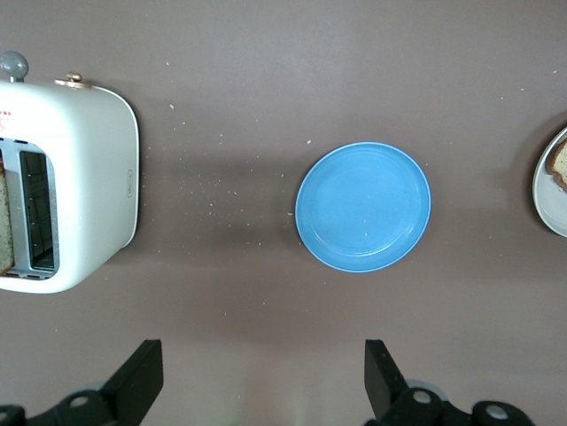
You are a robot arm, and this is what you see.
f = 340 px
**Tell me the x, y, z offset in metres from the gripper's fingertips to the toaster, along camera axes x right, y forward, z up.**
(-0.202, 0.170, 0.126)

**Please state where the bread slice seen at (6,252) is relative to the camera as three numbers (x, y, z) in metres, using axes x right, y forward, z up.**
(-0.294, 0.358, -0.038)

